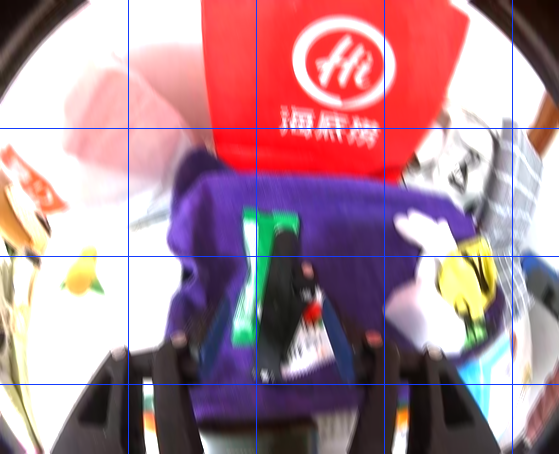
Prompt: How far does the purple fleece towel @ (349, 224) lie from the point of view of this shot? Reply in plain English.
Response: Estimated at 22.7 centimeters.

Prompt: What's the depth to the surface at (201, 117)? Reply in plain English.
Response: Maybe 18.5 centimeters.

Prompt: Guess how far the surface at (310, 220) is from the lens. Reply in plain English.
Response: About 22.1 centimeters from the camera.

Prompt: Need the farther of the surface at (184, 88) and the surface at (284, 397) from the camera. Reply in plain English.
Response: The surface at (184, 88), it's more distant.

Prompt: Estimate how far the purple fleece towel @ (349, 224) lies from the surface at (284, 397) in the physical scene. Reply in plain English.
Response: Best guess: 18.3 centimeters.

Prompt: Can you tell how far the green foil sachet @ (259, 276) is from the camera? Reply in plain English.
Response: 18.1 centimeters.

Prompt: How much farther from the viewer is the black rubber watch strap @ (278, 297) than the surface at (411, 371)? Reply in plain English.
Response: by 10.8 centimeters

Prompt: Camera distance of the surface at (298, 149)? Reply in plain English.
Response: Maybe 20.2 centimeters.

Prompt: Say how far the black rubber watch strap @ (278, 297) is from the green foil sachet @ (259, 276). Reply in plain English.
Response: Close to 2.5 centimeters.

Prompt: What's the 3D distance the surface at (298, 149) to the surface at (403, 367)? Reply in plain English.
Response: About 20.1 centimeters, straight-line.

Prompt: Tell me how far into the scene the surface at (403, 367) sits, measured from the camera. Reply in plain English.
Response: It's about 6.3 centimeters away.

